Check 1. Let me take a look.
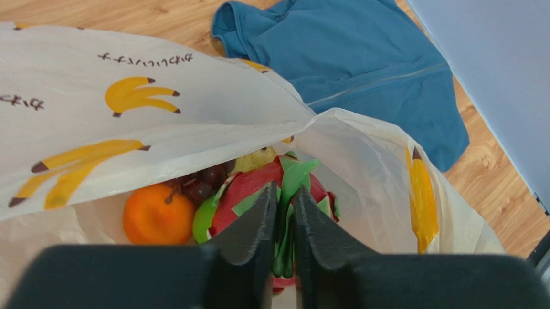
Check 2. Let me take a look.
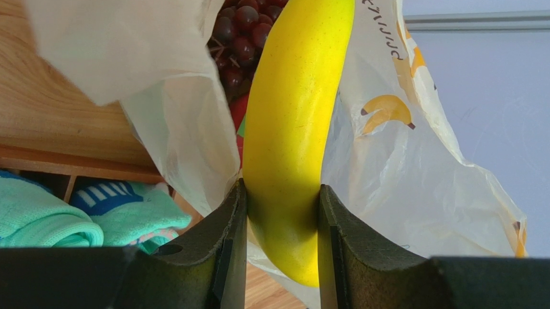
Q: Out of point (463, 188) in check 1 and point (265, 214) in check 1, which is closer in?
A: Point (265, 214) in check 1
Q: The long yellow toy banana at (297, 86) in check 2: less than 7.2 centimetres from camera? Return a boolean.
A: False
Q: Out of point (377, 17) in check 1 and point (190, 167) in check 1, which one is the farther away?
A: Point (377, 17) in check 1
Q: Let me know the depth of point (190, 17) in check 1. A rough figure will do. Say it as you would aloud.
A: Forty-three centimetres
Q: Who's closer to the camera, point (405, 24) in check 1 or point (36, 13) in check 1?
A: Point (36, 13) in check 1
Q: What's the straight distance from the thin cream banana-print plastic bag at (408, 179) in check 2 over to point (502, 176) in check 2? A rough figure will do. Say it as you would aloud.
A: Forty-nine centimetres
